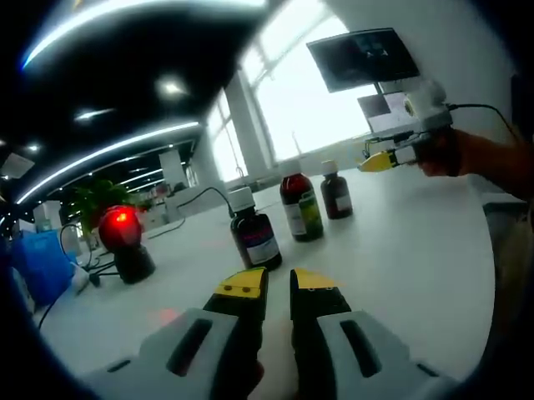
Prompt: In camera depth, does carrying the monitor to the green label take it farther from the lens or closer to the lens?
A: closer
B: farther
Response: A

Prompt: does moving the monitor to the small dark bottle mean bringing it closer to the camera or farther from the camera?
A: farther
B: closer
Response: B

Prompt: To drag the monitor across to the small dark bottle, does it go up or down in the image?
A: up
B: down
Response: B

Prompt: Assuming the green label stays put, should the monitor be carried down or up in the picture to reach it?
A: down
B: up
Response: A

